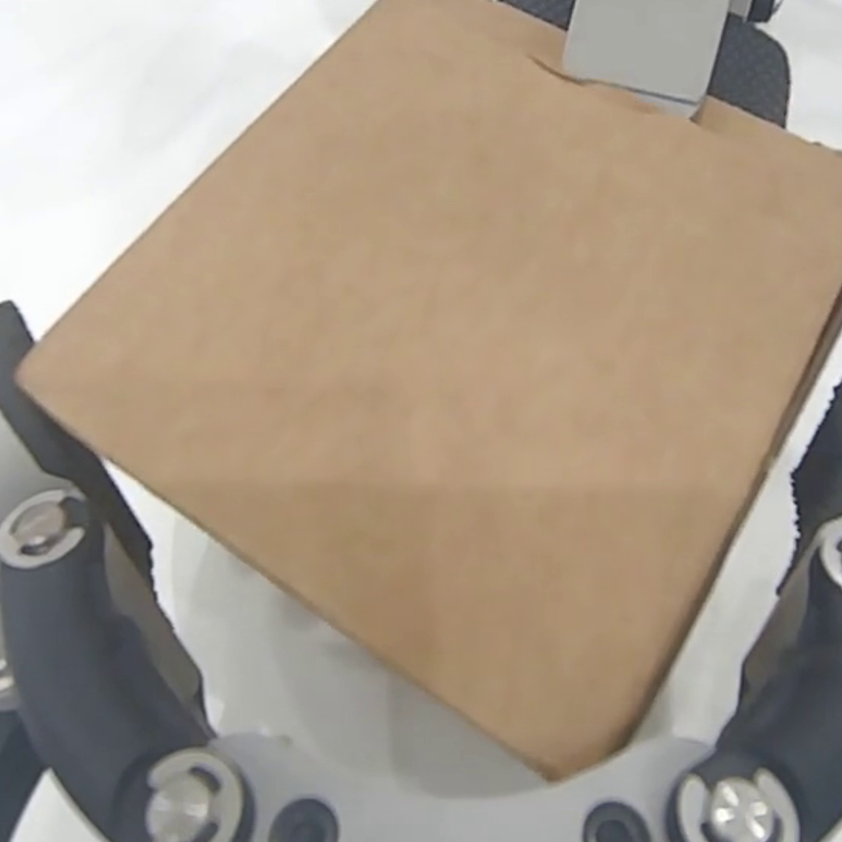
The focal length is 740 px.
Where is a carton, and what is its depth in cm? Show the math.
Location: (453, 356)
Edges: (237, 138), (751, 501)
Span in the image = sqrt((751 - 237)**2 + (501 - 138)**2) = 629 px
Physical span ~ 8.2 cm
Distance = focal length * physical span / span in the image = 740 * 8.2 / 629 = 9.6 cm
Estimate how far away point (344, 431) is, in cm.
8.4
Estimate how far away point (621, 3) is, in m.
0.107
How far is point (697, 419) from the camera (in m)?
0.088
